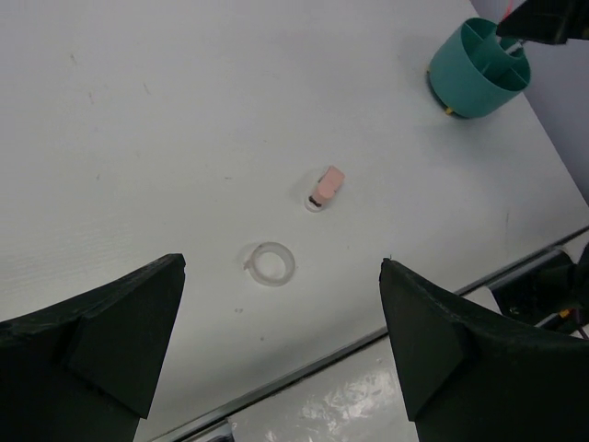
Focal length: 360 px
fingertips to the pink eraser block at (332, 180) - 320mm
